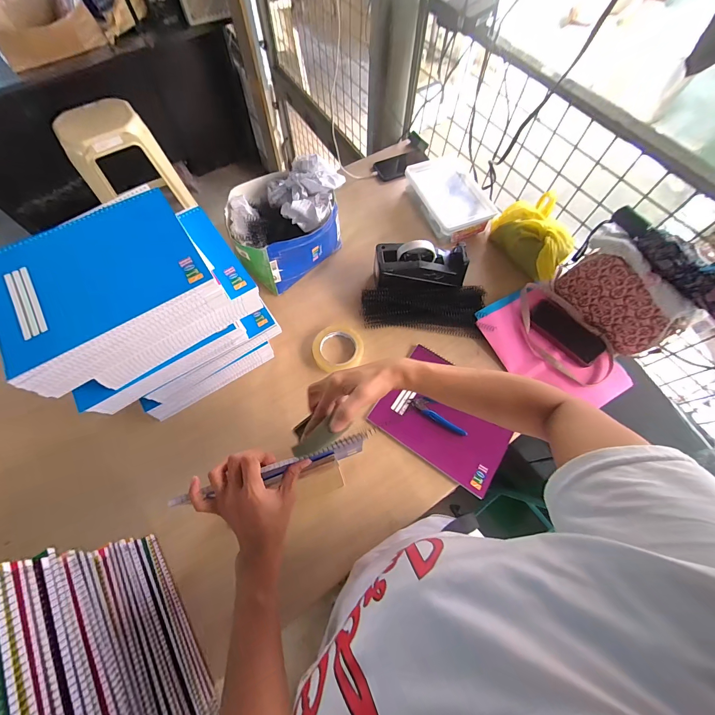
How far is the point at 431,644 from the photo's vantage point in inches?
7.90

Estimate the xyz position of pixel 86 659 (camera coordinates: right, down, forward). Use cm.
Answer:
(-27.4, 30.5, 31.9)

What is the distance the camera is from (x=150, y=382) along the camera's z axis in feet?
1.669

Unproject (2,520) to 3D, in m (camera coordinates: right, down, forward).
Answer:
(-0.634, 0.291, 0.564)

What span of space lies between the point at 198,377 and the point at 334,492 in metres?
0.327

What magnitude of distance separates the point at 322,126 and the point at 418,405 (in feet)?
4.711

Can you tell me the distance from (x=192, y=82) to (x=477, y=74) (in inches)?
79.19

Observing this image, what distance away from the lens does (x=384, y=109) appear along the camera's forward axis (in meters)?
0.946

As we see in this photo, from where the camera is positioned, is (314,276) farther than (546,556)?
Yes

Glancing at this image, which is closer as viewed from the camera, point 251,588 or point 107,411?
point 251,588

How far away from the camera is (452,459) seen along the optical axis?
605mm

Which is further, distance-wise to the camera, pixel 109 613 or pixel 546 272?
pixel 546 272

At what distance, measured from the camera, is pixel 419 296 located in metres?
0.718

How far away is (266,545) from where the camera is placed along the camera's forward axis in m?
0.360

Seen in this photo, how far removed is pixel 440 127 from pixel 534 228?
457 mm

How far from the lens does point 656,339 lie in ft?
2.088

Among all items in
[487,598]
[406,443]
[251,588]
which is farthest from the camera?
[406,443]

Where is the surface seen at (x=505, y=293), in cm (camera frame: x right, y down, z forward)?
(35.9, -15.7, 76.9)

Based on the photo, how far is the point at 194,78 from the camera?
1.919 m

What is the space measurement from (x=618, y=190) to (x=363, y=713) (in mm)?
865

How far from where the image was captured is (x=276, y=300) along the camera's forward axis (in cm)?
74.8

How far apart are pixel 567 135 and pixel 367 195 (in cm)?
47.9

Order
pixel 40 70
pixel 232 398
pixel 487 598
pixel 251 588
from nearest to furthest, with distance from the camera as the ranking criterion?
pixel 487 598, pixel 251 588, pixel 232 398, pixel 40 70
